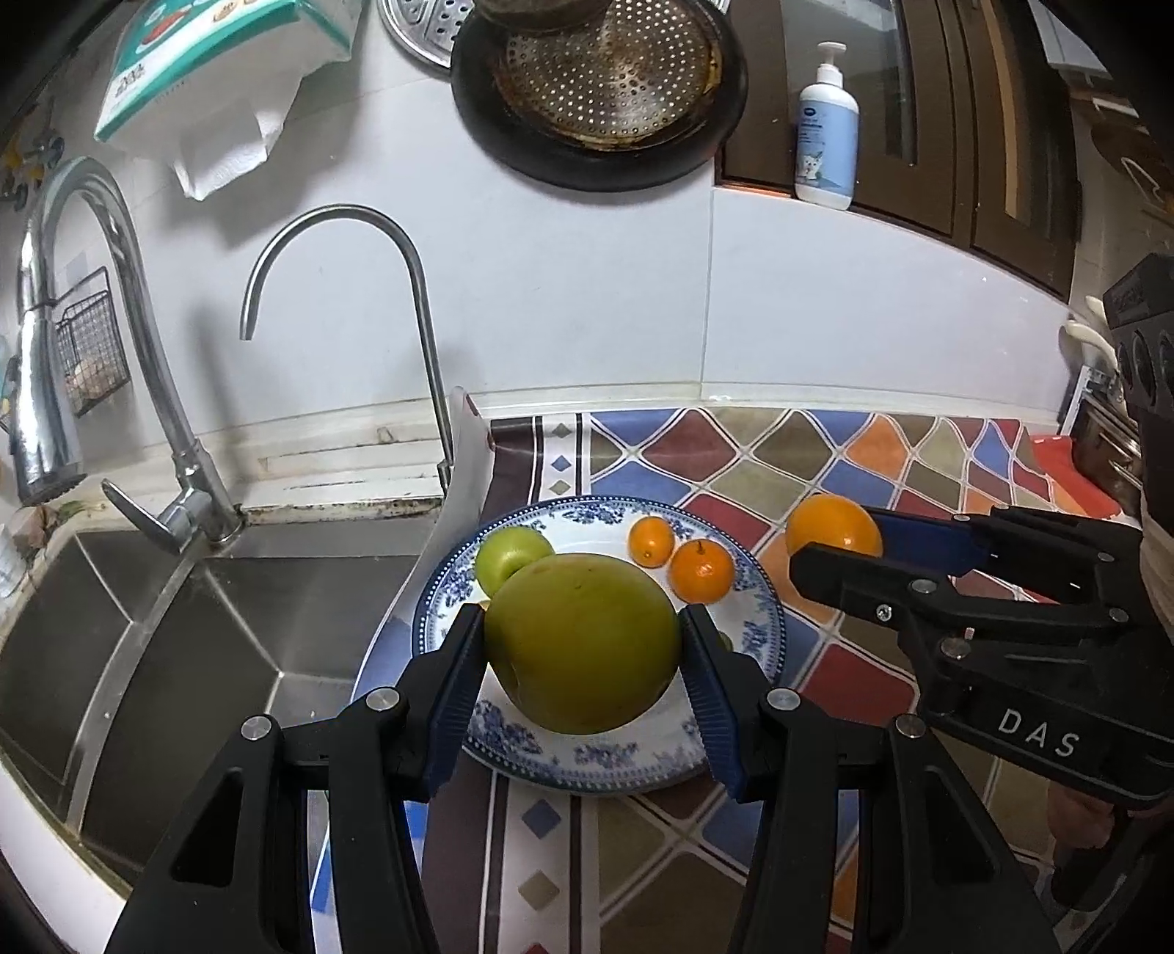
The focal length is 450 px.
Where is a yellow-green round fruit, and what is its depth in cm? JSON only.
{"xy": [580, 630], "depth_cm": 9.6}
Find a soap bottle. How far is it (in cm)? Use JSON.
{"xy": [813, 180], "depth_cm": 30.6}
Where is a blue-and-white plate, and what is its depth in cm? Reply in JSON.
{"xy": [658, 750], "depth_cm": 18.9}
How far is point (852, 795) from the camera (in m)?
0.159
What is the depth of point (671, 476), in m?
0.390
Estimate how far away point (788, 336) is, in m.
0.385
